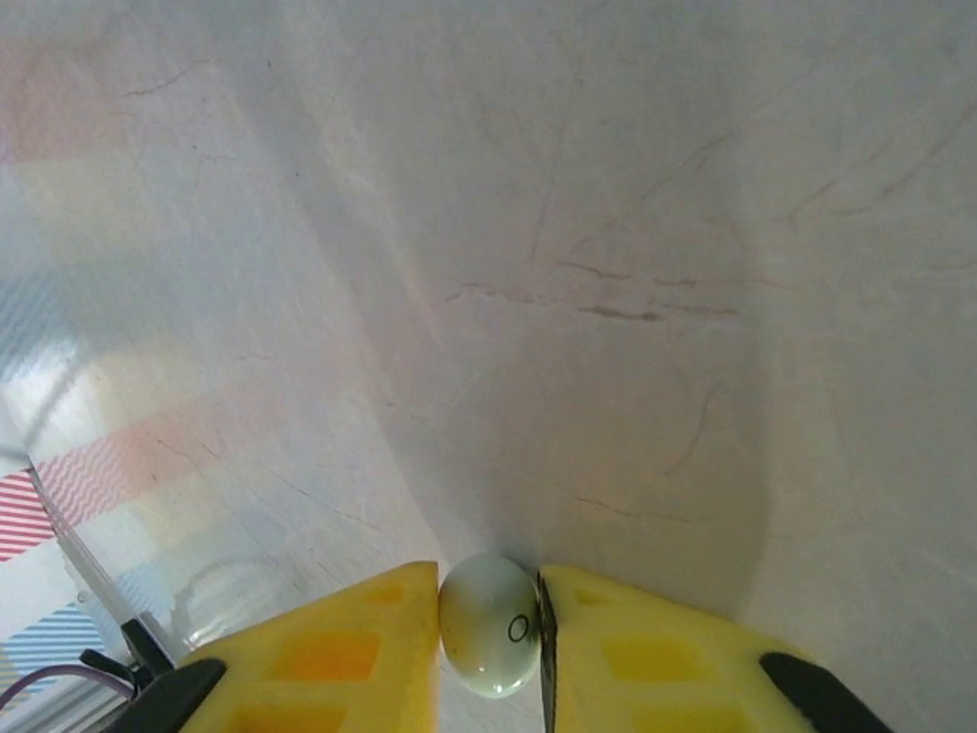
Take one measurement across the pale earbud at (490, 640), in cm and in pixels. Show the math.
Real size ≈ 2.1 cm
Edges: (490, 555), (490, 697)
Apparent size = 697 - 555 = 142 px
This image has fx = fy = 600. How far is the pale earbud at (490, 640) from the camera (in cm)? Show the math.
Depth = focal length · real size / apparent size = 600 · 2.1 / 142 = 8.9 cm
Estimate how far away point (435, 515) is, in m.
0.107
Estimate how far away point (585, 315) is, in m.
0.070
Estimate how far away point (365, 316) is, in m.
0.099
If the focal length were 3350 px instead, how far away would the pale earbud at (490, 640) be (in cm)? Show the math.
Depth = focal length · real size / apparent size = 3350 · 2.1 / 142 = 49.5 cm
